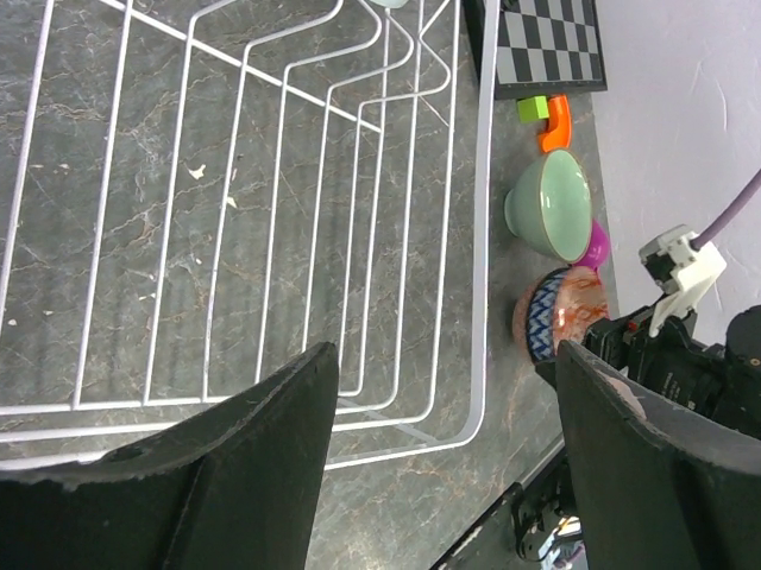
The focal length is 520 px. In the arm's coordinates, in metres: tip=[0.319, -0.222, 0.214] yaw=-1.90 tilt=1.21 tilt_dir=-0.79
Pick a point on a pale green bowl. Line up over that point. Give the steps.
Pale green bowl: at (533, 201)
Going straight down, the gripper lands at: (163, 349)
Offset right in the image ≈ 0.305 m
Offset up in the image ≈ 0.136 m
Image right, in the arm's axes = (cos(yaw), sin(yaw)) = (cos(-1.90), sin(-1.90)) = (-0.323, -0.946)
Image up, in the arm's axes = (-sin(yaw), cos(yaw)) = (0.946, -0.323)
Move = offset right × image right + offset up × image up = 0.305 × (-0.323, -0.946) + 0.136 × (0.946, -0.323) = (0.030, -0.332) m
New position = tip + move = (0.319, -0.222) + (0.030, -0.332) = (0.349, -0.554) m
Distance to move = √(0.030² + (-0.332)²) = 0.333 m
Lined up before moving (within 0.02 m)? 0.333 ≥ 0.02, so no
